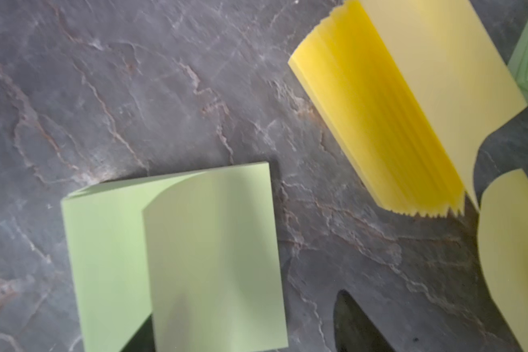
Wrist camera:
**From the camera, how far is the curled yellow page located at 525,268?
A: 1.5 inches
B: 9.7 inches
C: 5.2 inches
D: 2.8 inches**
C

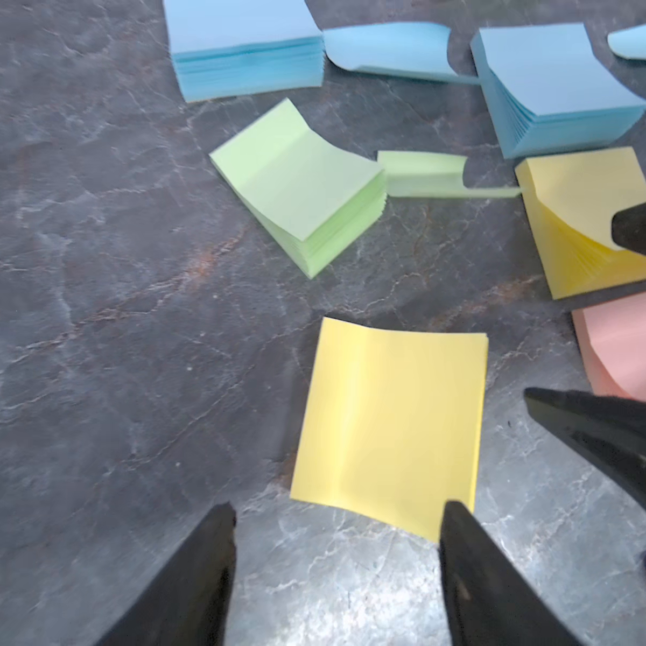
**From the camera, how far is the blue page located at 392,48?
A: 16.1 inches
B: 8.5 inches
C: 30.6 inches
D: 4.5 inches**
B

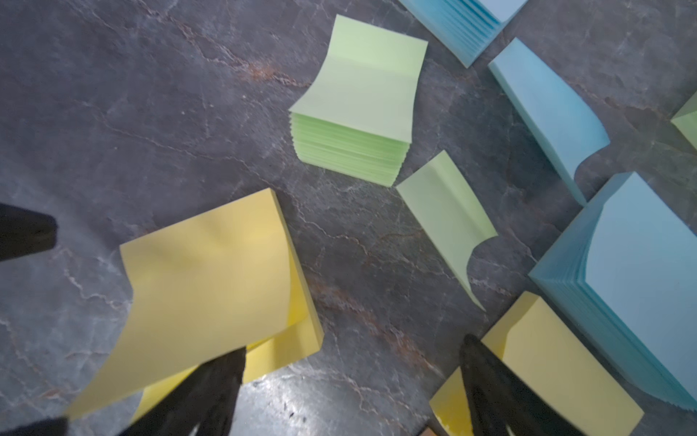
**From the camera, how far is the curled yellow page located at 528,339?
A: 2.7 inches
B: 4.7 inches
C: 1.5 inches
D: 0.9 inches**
B

